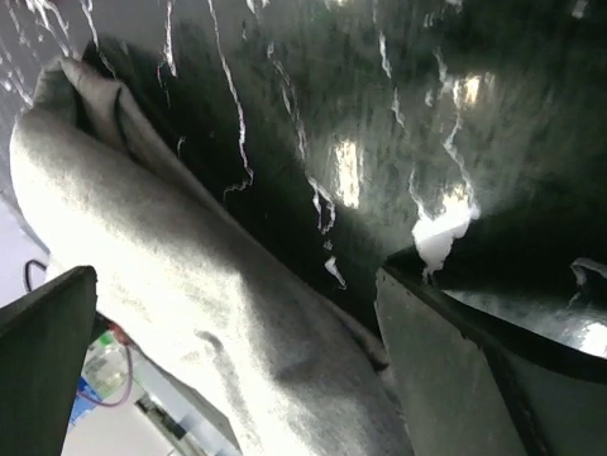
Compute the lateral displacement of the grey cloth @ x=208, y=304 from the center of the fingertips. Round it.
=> Close to 1 cm to the left.
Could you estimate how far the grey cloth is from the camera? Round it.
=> About 18 cm.
